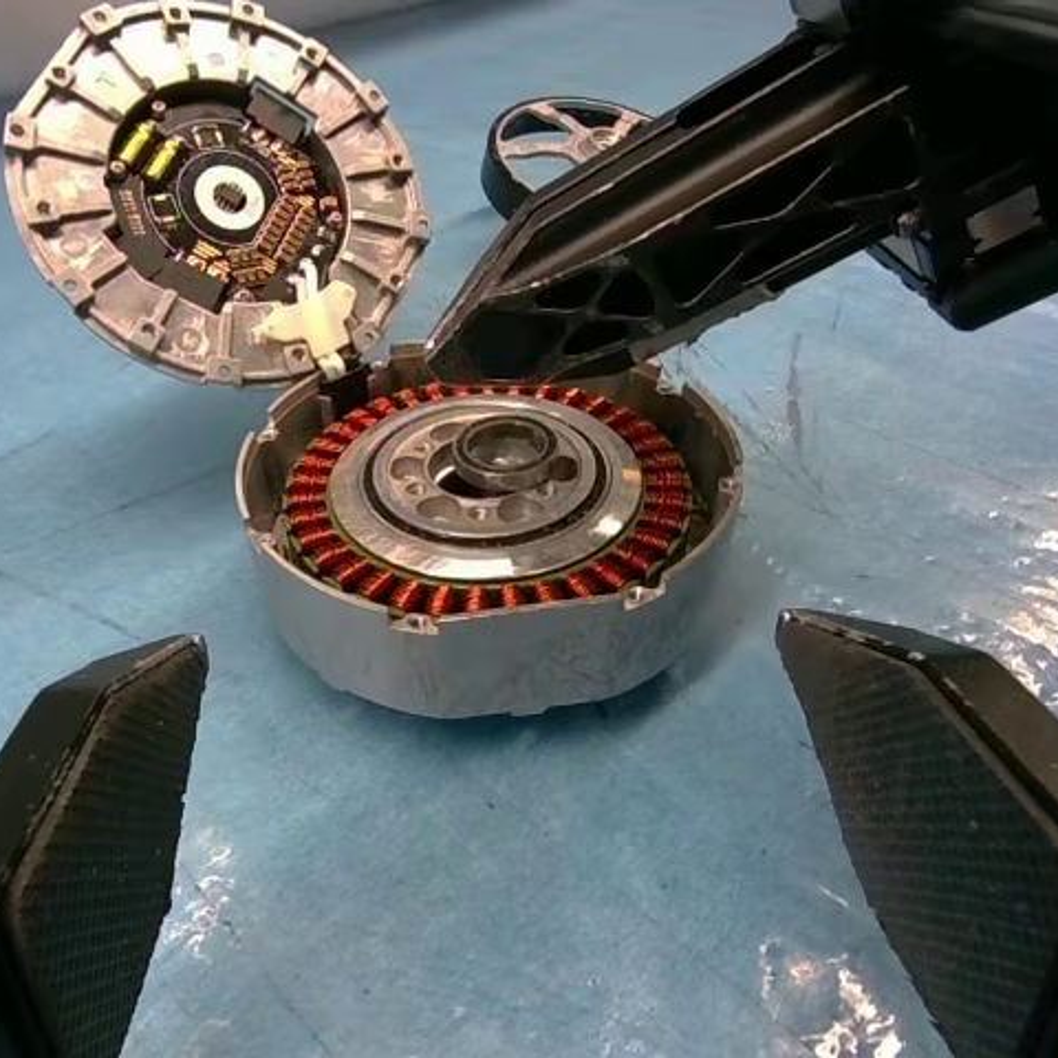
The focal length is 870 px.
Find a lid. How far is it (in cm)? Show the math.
Location: (217, 197)
Edge pixels: (44, 70), (389, 318)
Size in the image = sqrt((389 - 44)**2 + (318 - 70)**2) = 425 px
Physical size ~ 8.8 cm
Depth = focal length * physical size / size in the image = 870 * 8.8 / 425 = 18.0 cm
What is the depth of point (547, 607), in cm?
12.7
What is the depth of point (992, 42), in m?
0.10
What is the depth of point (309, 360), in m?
0.19
